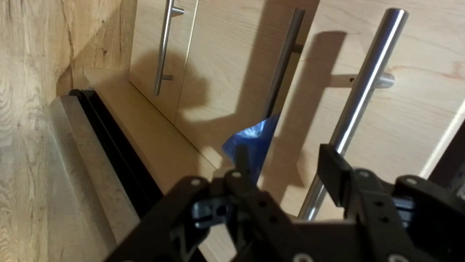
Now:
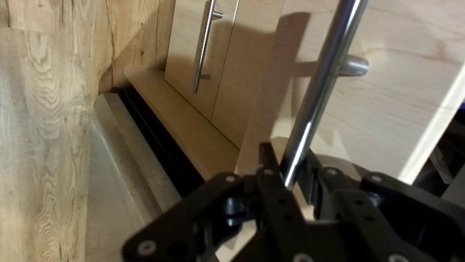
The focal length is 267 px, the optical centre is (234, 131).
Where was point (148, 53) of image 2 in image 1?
[111, 53]
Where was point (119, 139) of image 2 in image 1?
[72, 146]
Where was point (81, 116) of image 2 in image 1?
[37, 121]
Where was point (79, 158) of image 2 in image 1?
[36, 166]
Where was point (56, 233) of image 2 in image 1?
[13, 249]
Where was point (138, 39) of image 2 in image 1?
[99, 37]
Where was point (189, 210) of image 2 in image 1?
on the gripper
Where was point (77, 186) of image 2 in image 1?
[37, 196]
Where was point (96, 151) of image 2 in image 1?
[52, 159]
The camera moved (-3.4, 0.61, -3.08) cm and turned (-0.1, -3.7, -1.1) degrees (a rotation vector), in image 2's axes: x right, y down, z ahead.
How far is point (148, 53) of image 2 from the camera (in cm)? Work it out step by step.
Match in image 1: (111, 53)
Lens distortion: small
Corrected for the turn = (111, 53) rotated by (0.1, 3.7, 1.1) degrees = (133, 52)
Parallax in x = 133 - 148 = -15 px
Pixels from centre = 133 - 234 = -101 px
Depth = (focal length × move right - pixels from centre × move ahead) / parallax = (267 × (-3.4) - (-101) × (-3.08)) / (-15) = (-907.8 - 311.08) / (-15) = -1218.88 / (-15) = 81.3 cm
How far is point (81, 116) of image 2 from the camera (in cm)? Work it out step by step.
Match in image 1: (37, 121)
Lens distortion: small
Corrected for the turn = (37, 121) rotated by (0.1, 3.7, 1.1) degrees = (63, 118)
Parallax in x = 63 - 81 = -18 px
Pixels from centre = 63 - 234 = -171 px
Depth = (focal length × move right - pixels from centre × move ahead) / parallax = (267 × (-3.4) - (-171) × (-3.08)) / (-18) = (-907.8 - 526.68) / (-18) = -1434.48 / (-18) = 79.7 cm
